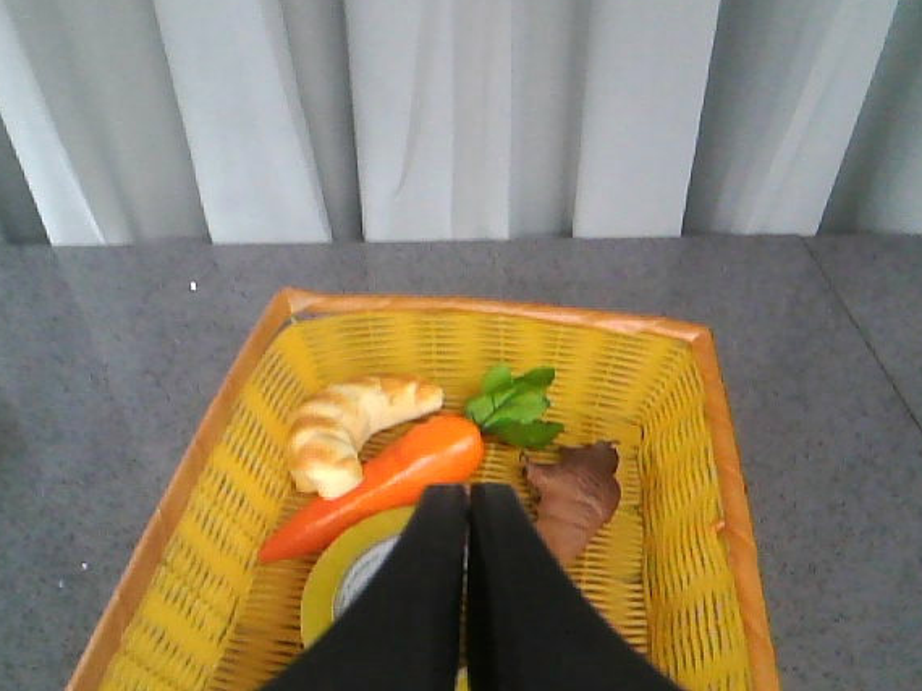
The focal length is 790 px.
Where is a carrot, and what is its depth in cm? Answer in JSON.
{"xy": [442, 449], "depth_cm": 46.4}
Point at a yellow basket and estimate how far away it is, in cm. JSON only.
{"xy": [198, 627], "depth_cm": 38.9}
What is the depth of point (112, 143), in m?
0.650
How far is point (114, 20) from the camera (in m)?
0.583
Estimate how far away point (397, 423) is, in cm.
49.5
